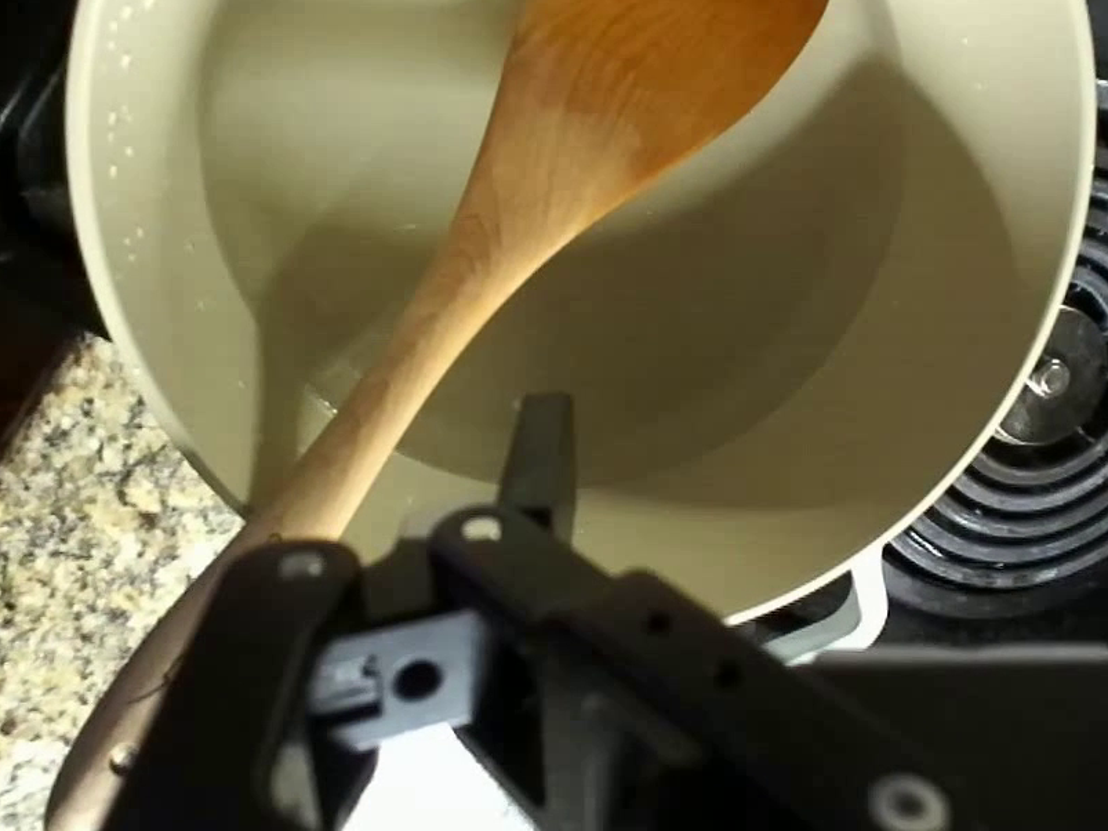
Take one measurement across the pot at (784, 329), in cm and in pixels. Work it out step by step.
True size ≈ 24.6 cm
Edge pixels: (77, 229), (1078, 229)
Size in pixels = 1078 - 77 = 1001 px
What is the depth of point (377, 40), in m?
0.306
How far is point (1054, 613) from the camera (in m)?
0.464
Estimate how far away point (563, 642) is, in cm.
9.2
